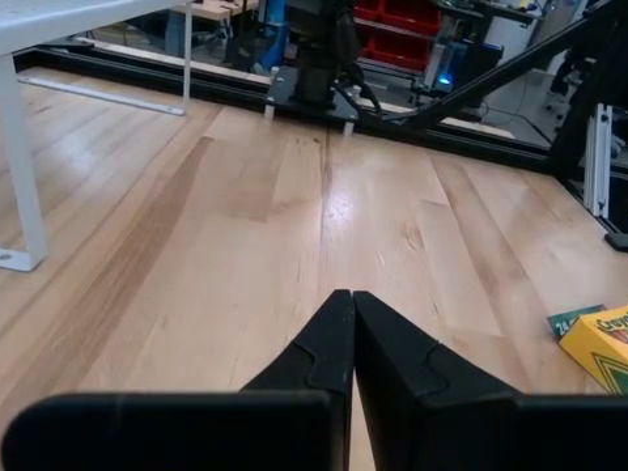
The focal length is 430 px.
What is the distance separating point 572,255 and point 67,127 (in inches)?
20.44

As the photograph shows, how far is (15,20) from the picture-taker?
200 millimetres

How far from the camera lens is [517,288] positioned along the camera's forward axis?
1.135 feet

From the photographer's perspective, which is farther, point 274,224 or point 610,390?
point 274,224

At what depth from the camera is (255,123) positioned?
536mm

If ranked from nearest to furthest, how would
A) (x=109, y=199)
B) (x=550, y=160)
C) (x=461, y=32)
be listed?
1. (x=109, y=199)
2. (x=550, y=160)
3. (x=461, y=32)

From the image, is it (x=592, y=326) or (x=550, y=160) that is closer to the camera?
(x=592, y=326)

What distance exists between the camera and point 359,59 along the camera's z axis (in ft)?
11.892

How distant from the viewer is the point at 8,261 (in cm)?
25.5

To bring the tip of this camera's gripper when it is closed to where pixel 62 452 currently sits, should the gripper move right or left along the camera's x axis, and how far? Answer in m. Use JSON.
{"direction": "left", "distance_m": 0.032}

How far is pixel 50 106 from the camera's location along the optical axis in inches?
18.02

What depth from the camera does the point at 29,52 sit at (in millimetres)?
536

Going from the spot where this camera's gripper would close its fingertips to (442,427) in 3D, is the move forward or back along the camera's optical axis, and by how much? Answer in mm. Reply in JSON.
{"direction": "back", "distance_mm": 59}

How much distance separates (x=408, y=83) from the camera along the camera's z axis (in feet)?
11.814

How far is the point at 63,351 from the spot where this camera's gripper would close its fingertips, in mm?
178

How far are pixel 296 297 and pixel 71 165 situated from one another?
23.7cm

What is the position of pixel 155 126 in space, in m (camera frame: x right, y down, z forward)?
(-0.175, -0.120, 0.467)

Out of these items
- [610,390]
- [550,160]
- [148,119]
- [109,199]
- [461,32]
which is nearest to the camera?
[610,390]

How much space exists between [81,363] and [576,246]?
449 millimetres

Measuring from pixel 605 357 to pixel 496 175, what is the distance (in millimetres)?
328

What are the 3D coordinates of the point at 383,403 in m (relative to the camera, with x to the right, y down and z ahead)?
(0.013, 0.030, 0.075)

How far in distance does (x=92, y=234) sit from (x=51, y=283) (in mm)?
52

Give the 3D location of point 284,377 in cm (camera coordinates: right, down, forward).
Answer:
(-0.4, 2.1, 6.4)

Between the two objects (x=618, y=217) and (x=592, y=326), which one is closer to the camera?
(x=592, y=326)

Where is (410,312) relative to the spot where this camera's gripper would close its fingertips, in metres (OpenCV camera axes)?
(0.057, 0.033, 0.186)

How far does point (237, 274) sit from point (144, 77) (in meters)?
0.392

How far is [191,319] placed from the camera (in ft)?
0.816
